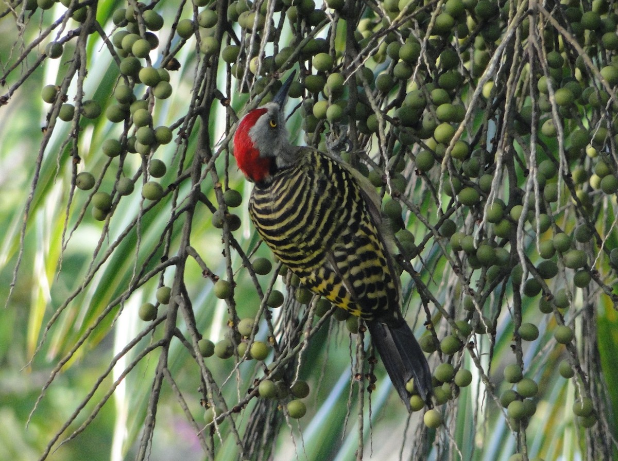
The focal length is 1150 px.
Query: distance camera the woodpecker
Round it.
Result: 70 cm
Query: distance camera pixel (206, 315)
Round it.
Result: 80 cm
Query: distance camera pixel (206, 68)
Round it.
Result: 64 cm
Query: distance camera pixel (313, 234)
Round it.
Result: 70 cm
Query: distance camera pixel (279, 221)
Round it.
Result: 71 cm
